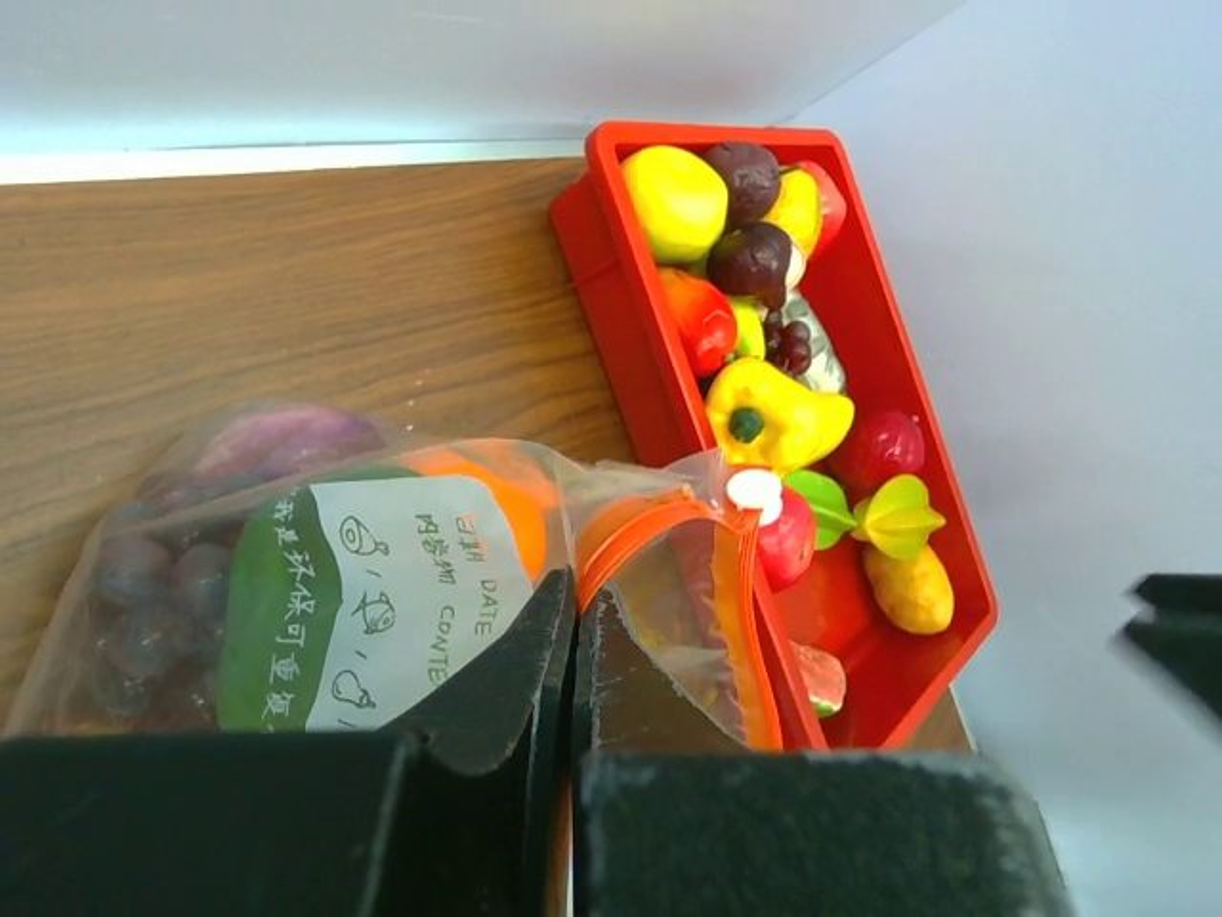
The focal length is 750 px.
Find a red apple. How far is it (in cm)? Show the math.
Location: (787, 539)
Edge pixels: (786, 488), (786, 587)
Apparent span = 587 − 488 = 99 px
Actual span ≈ 6.2 cm
Depth = focal length × actual span ÷ apparent span = 750 × 6.2 ÷ 99 = 47.0 cm
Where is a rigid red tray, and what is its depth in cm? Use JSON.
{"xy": [902, 673], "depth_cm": 56.5}
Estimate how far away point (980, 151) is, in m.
0.615
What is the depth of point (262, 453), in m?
0.311
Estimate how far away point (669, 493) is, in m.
0.161
